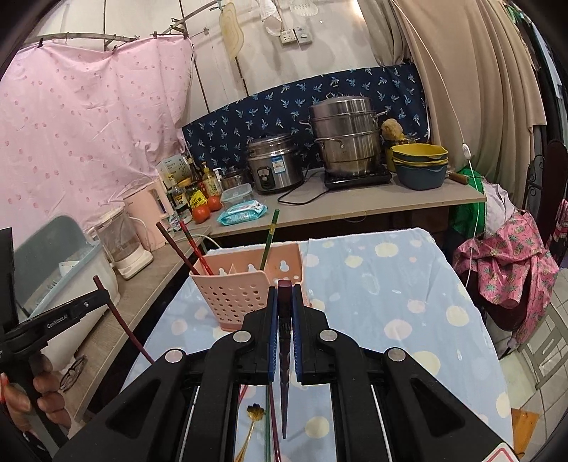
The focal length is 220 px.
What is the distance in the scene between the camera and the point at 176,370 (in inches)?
2.13

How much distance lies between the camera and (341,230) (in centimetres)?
76.0

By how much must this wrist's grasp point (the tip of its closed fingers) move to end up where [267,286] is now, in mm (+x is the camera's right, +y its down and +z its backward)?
(-29, 35, -197)

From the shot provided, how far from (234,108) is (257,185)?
0.514 metres

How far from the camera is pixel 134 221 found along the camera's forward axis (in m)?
0.680

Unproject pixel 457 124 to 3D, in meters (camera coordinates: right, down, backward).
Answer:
(0.866, -0.574, -0.737)

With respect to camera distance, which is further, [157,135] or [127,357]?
[157,135]

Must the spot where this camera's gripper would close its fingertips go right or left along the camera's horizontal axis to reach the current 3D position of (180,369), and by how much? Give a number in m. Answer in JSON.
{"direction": "left", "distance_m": 0.035}

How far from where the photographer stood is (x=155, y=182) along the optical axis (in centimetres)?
68.5

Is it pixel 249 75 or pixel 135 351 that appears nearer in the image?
pixel 135 351

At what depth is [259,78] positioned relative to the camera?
1046 millimetres

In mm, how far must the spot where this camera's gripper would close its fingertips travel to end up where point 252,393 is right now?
257

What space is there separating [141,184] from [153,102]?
476 mm

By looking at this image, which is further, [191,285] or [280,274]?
[191,285]

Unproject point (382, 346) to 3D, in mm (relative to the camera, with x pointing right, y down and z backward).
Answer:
(153, 170, -295)

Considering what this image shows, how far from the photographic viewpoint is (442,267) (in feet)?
1.306

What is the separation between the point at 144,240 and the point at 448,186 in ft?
3.950

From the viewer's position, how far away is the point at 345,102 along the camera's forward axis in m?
0.676

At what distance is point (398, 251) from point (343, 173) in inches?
18.13

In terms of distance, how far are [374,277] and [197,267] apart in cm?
35.4

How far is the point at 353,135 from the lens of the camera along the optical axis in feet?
2.411

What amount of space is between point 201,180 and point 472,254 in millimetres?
1403

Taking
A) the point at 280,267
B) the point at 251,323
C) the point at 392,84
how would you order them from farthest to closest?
1. the point at 392,84
2. the point at 280,267
3. the point at 251,323

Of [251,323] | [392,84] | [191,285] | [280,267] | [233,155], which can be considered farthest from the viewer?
[233,155]

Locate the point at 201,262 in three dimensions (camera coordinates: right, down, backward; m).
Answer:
(-0.152, 0.043, -0.378)

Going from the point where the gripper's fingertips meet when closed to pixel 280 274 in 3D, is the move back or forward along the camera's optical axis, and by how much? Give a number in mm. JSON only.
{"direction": "forward", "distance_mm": 260}

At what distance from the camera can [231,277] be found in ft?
1.047
